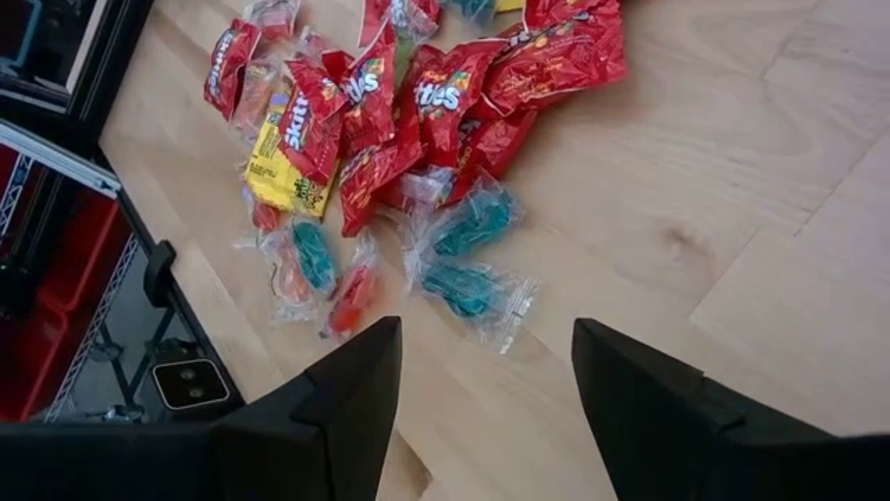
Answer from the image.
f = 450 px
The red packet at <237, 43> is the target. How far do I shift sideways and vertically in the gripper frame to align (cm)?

18.8 cm left and 9.0 cm up

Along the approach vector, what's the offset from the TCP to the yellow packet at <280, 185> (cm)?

21.9 cm

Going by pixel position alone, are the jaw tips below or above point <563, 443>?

above

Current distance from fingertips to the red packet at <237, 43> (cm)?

38.0 cm

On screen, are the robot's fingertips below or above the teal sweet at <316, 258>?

below

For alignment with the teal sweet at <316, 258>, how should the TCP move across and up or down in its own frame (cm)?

9.5 cm left and 4.9 cm down

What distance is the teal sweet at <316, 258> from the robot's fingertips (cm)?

20.5 cm

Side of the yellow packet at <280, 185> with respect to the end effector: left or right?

left

